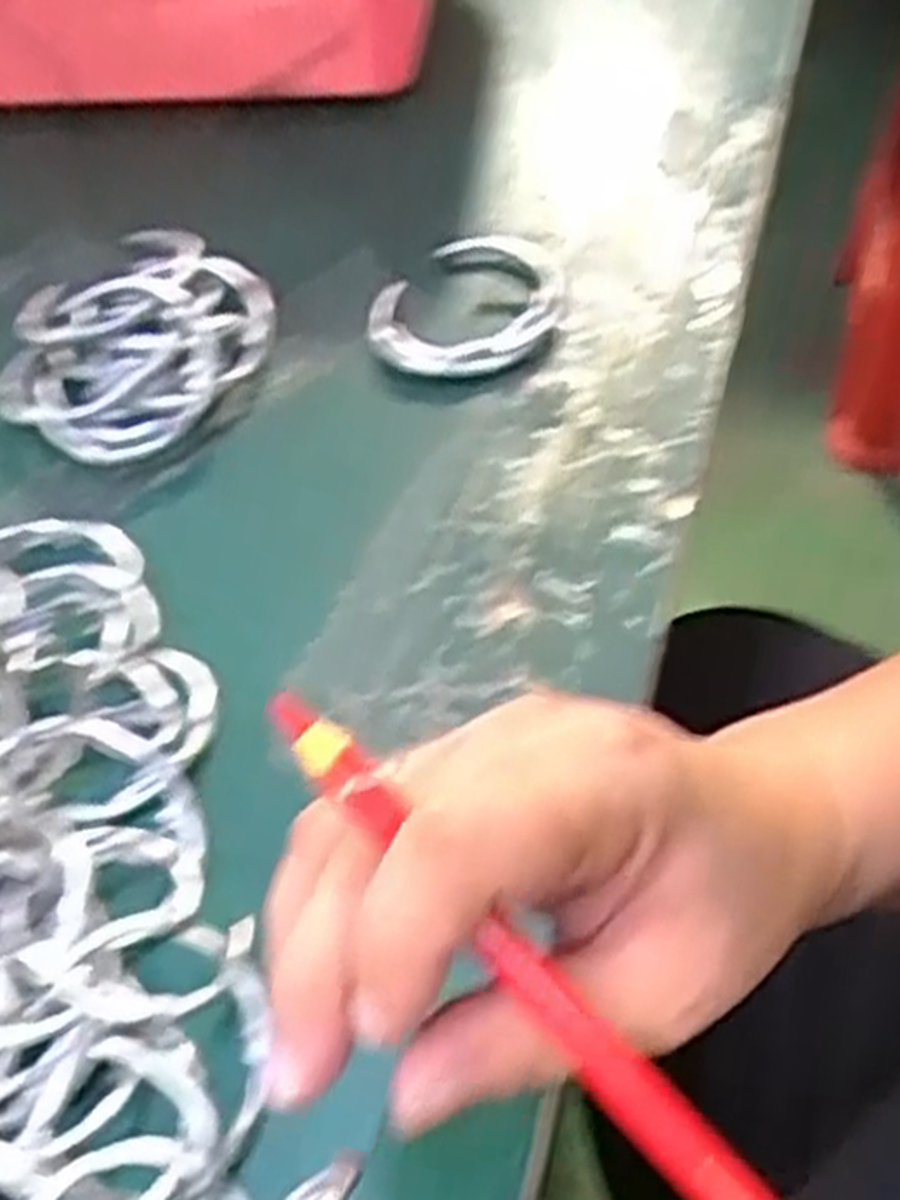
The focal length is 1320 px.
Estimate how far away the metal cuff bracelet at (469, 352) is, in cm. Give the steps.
Endpoints: (368, 311), (564, 311)
Real size ~ 7.0 cm
Size in pixels = 564 - 368 = 196 px
Depth = focal length * real size / size in pixels = 1320 * 7.0 / 196 = 47.1 cm
